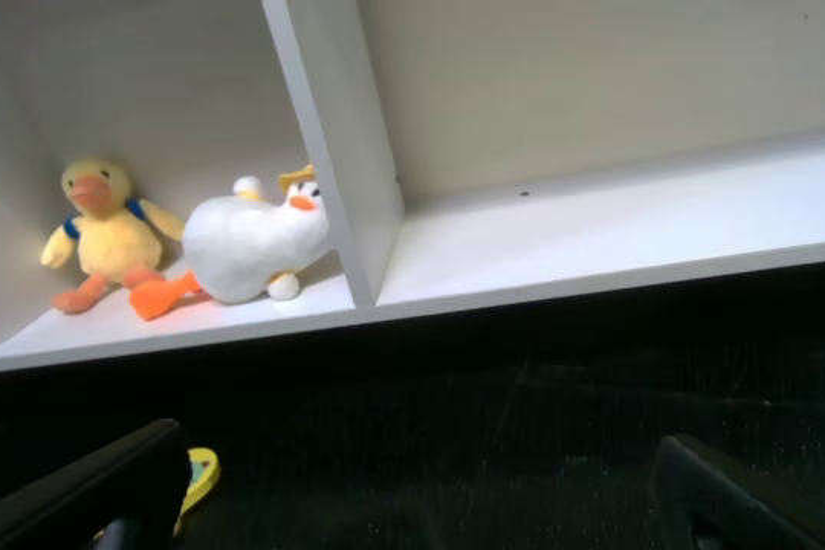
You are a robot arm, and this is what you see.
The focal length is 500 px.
If the photo were cut along a vertical line running between the white duck plush located at 254,242 and the yellow duck plush located at 109,231, which piece would hold the yellow duck plush located at 109,231, the right or left one? -> Left.
Is the right half of the image free of the white duck plush located at 254,242? -> Yes.
If you packed items into a bag while scanning the picture left to right, would the white divider located at 315,25 go in after the yellow duck plush located at 109,231? -> Yes.
Using the usual image convention with the origin at the top-left corner, which has a smaller row index: the white divider located at 315,25 or the white duck plush located at 254,242? -> The white divider.
Is the claim 'the yellow duck plush located at 109,231 is nearer the camera than the white divider located at 315,25' false? -> Yes.
If someone denied that the yellow duck plush located at 109,231 is farther from the camera than the white divider located at 315,25, would they be wrong or right? -> Wrong.
